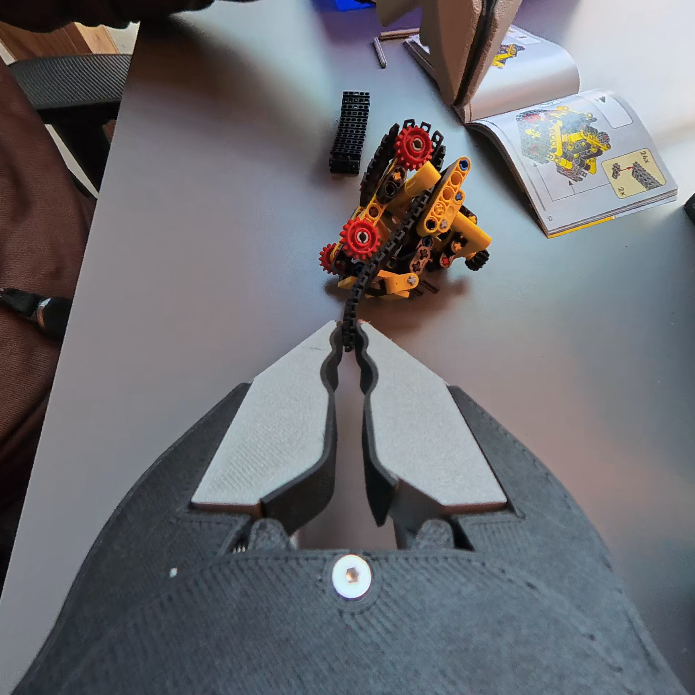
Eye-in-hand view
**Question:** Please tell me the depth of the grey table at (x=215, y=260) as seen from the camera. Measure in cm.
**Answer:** approx. 20.8 centimeters

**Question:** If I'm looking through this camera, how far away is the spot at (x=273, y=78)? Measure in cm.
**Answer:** approx. 28.4 centimeters

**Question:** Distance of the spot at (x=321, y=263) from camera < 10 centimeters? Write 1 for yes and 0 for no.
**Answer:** 0

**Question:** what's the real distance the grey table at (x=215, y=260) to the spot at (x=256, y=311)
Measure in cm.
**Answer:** approx. 4.8 centimeters

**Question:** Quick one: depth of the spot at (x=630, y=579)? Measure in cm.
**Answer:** approx. 13.5 centimeters

